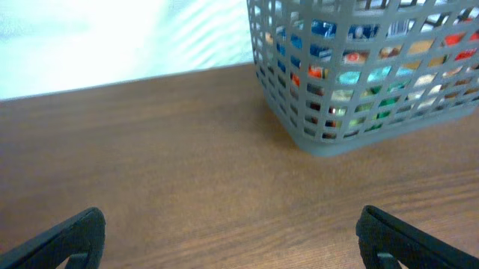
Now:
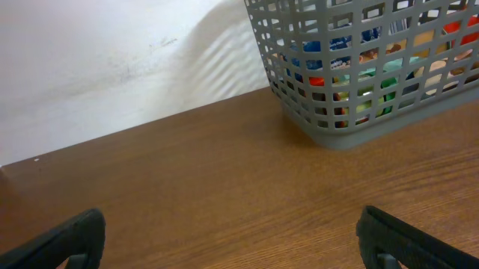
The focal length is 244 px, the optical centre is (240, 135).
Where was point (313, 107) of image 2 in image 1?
[304, 113]
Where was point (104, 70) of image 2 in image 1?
[50, 12]
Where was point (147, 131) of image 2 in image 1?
[106, 95]
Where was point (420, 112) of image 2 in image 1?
[403, 128]
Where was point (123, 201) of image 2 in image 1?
[73, 187]
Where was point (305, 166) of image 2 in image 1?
[283, 171]
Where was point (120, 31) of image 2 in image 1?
out of view
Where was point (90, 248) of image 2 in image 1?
on the gripper
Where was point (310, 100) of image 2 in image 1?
[302, 106]
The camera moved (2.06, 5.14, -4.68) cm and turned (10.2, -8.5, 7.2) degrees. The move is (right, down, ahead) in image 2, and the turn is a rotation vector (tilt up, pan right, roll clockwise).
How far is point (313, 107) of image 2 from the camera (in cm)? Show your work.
Same point in image 1: (304, 113)
Lens distortion: small
With the camera's turn undone = (304, 113) rotated by (-10.2, 8.5, -7.2) degrees = (344, 146)
Disparity in y = 146 - 107 = 39 px
Pixels from centre = 146 - 135 = 11 px
Depth = (focal length × move down - pixels from centre × move ahead) / disparity = (244 × 5.14 - 11 × (-4.68)) / 39 = (1254.16 - (-51.48)) / 39 = 1305.64 / 39 = 33.5 cm
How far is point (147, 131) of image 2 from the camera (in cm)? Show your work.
Same point in image 1: (106, 95)
Lens distortion: small
With the camera's turn undone = (106, 95) rotated by (-10.2, 8.5, -7.2) degrees = (150, 154)
Disparity in y = 154 - 131 = 23 px
Pixels from centre = 154 - 135 = 19 px
Depth = (focal length × move down - pixels from centre × move ahead) / disparity = (244 × 5.14 - 19 × (-4.68)) / 23 = (1254.16 - (-88.92)) / 23 = 1343.08 / 23 = 58.4 cm
